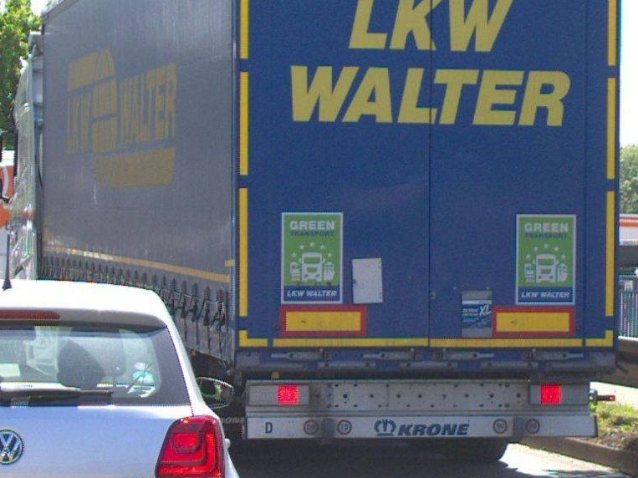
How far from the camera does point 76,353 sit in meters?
9.73

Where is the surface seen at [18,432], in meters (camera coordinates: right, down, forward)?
(-0.98, 0.63, 9.38)

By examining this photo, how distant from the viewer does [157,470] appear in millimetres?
9500

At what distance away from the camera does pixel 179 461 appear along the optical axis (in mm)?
9373

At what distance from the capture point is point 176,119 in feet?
73.3

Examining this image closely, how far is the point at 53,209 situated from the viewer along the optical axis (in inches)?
1278

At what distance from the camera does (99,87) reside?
1113 inches

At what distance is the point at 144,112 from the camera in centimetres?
2440

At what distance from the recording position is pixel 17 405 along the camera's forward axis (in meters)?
9.43

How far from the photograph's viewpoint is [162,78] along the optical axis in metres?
23.4
